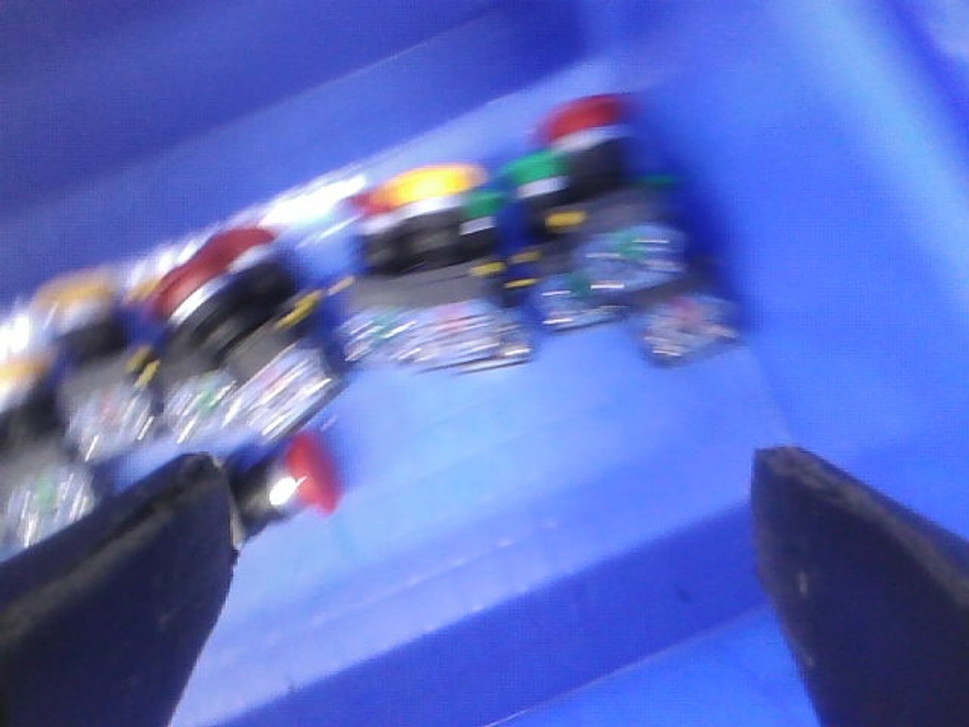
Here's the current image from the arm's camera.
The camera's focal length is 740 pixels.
Give a pixel on a red button, and its distance along the optical axis in centimetres. Answer 'can't see it' if you can't see it. Answer: 229,259, 31 centimeters
Find a small red cap. Give the pixel, then the depth in centimetres. Answer 'can't see it' if you can't see it. Answer: 308,470, 30 centimeters
At which pixel can you see a yellow button, and how far away, in centimetres? Answer 'can't see it' if you can't see it. Answer: 423,184, 30 centimeters
